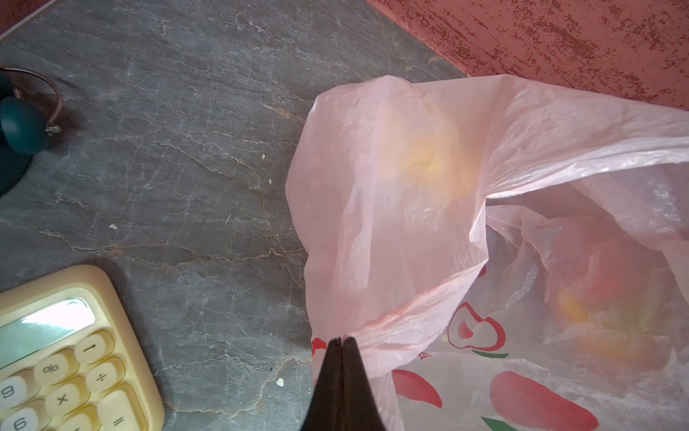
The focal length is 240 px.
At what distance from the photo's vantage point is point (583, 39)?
41.7 cm

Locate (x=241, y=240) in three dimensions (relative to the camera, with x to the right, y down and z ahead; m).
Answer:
(-0.098, 0.024, 0.238)

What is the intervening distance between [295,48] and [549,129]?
1.073 feet

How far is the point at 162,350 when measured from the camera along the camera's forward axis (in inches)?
7.53

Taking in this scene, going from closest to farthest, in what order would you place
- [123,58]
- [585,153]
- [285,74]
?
[585,153]
[123,58]
[285,74]

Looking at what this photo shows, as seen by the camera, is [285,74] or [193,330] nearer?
[193,330]

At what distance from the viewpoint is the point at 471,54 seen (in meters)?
0.487

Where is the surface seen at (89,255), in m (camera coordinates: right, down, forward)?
(-0.201, 0.030, 0.192)

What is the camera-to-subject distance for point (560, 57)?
0.447m

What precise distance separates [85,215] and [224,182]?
0.356ft

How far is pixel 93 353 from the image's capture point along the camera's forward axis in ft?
0.524

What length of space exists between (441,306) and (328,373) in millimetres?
67

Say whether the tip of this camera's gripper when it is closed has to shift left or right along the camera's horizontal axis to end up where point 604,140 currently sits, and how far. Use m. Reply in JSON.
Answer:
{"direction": "right", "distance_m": 0.132}

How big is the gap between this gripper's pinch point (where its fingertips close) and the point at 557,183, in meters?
0.135

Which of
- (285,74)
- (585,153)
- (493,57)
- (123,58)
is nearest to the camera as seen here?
(585,153)

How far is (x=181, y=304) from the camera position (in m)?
0.205

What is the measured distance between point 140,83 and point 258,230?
18.5 cm

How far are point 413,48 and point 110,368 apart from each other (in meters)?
0.562

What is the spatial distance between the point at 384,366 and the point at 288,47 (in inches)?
14.72

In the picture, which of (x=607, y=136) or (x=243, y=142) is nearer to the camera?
(x=607, y=136)

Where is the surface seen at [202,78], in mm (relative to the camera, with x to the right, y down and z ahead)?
(-158, -145, 275)

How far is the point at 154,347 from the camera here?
0.190 metres

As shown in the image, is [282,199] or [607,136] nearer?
[607,136]

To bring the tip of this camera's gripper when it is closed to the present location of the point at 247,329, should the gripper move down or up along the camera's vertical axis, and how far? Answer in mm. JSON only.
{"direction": "down", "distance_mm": 46}

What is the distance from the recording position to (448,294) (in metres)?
0.118

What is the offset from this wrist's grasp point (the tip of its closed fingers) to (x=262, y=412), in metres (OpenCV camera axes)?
(-0.066, 0.105, 0.109)

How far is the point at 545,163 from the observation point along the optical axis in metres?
0.124
